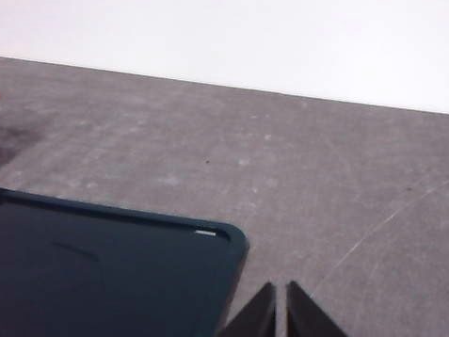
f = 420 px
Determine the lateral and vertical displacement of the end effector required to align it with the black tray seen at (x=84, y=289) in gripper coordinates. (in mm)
Go 133 millimeters left and 95 millimeters down.
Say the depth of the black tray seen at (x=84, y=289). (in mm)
About 291 millimeters.
